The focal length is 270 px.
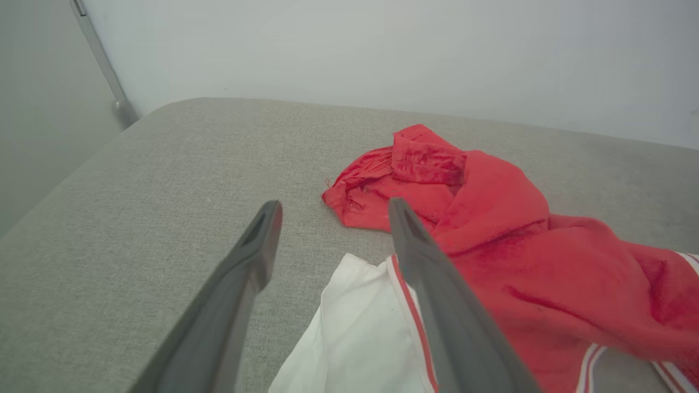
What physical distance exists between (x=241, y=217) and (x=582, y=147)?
1.608ft

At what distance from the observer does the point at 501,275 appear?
18.8 cm

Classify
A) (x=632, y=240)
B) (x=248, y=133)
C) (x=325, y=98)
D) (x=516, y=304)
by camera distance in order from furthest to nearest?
(x=325, y=98)
(x=248, y=133)
(x=632, y=240)
(x=516, y=304)

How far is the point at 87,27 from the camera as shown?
1.784 ft

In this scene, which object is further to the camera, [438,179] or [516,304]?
[438,179]

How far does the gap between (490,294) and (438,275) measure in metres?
0.122

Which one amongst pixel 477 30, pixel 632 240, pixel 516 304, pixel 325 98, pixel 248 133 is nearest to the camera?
pixel 516 304

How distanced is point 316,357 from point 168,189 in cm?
22.7

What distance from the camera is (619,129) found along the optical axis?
0.622 meters

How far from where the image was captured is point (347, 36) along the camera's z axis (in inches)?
21.07

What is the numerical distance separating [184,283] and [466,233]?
22.1 centimetres

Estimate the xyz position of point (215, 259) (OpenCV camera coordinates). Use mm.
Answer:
(-112, 53, 224)

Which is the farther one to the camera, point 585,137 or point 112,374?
point 585,137

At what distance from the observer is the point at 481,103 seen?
1.999 ft

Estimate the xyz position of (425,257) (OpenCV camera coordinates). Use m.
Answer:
(0.022, 0.018, 0.078)

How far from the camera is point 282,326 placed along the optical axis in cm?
19.3

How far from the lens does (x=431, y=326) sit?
0.068 m

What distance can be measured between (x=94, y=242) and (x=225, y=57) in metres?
0.507

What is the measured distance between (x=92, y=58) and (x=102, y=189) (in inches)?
21.15

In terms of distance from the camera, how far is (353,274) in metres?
0.214

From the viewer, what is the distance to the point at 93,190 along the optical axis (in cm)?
28.0

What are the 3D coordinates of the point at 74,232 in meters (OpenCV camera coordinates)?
(-0.259, 0.034, 0.240)

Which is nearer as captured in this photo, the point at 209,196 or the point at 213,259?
the point at 213,259
